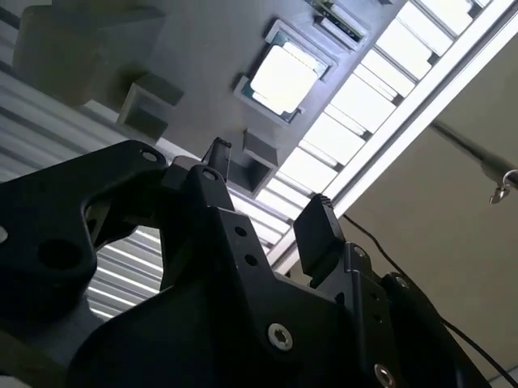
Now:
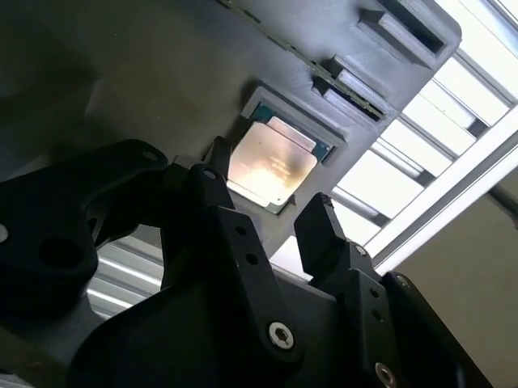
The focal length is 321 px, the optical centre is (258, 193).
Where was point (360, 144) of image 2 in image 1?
[347, 67]
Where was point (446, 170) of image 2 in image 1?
[411, 92]
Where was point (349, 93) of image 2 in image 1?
[338, 19]
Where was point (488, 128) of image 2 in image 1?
[439, 57]
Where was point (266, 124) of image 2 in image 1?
[282, 47]
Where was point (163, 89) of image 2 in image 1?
[210, 23]
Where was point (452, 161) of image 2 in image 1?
[415, 84]
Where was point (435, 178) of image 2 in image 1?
[403, 98]
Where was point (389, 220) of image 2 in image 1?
[371, 134]
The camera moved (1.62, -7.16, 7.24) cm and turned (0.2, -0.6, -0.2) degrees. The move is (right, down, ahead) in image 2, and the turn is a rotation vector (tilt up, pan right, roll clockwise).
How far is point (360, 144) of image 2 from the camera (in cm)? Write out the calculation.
In image 1: (347, 67)
Lens distortion: small
With the camera's turn undone = (347, 67) rotated by (-0.2, 0.6, 0.2) degrees = (351, 68)
Disparity in y = 68 - 144 = -76 px
Pixels from centre = 68 - 193 = -125 px
Depth = (focal length * move down - pixels from centre * move ahead) / disparity = (321 * (-7.16) - (-125) * 7.24) / (-76) = (-2298.36 - (-905)) / (-76) = -1393.36 / (-76) = 18.3 cm
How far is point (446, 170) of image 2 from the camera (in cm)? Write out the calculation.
In image 1: (411, 92)
Lens distortion: small
With the camera's turn undone = (411, 92) rotated by (-0.2, 0.6, 0.2) degrees = (415, 93)
Disparity in y = 93 - 170 = -77 px
Pixels from centre = 93 - 193 = -100 px
Depth = (focal length * move down - pixels from centre * move ahead) / disparity = (321 * (-7.16) - (-100) * 7.24) / (-77) = (-2298.36 - (-724)) / (-77) = -1574.36 / (-77) = 20.4 cm
